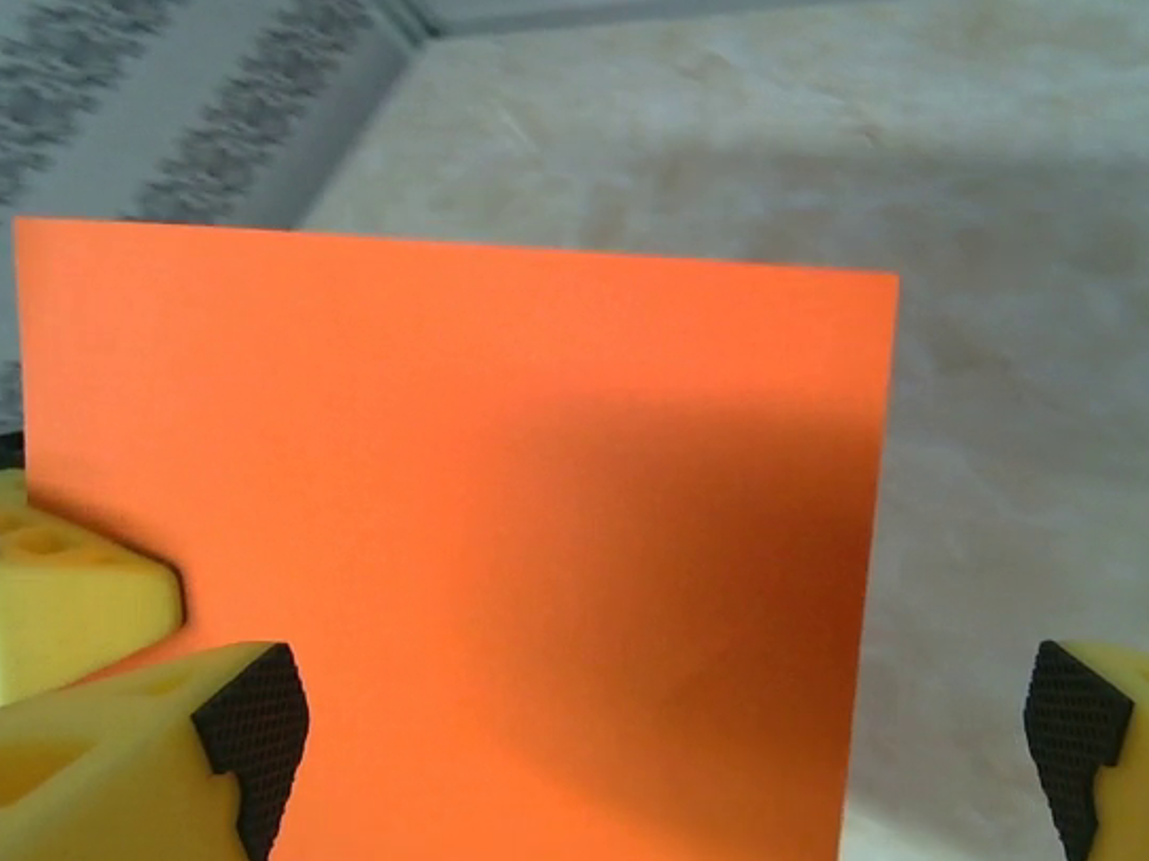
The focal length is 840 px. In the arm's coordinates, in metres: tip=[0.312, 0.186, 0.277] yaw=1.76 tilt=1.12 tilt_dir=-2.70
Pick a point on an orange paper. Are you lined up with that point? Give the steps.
Orange paper: pixel (542, 498)
Going straight down, the gripper lands at: (804, 752)
Error right in the picture ≈ -0.033 m
Error up in the picture ≈ 0.039 m
Picture right, in the arm's axes = (cos(yaw), sin(yaw)) = (cos(1.76), sin(1.76)) = (-0.188, 0.982)
Picture up, in the arm's axes = (-sin(yaw), cos(yaw)) = (-0.982, -0.188)
Move = error right × picture right + error up × picture up = -0.033 × (-0.188, 0.982) + 0.039 × (-0.982, -0.188) = (-0.032, -0.040) m
Target = tip + move = (0.312, 0.186) + (-0.032, -0.040) = (0.280, 0.146) m
Length of the move = √((-0.032)² + (-0.040)²) = 0.051 m
Lined up (within 0.02 m)? 0.051 ≥ 0.02, so no
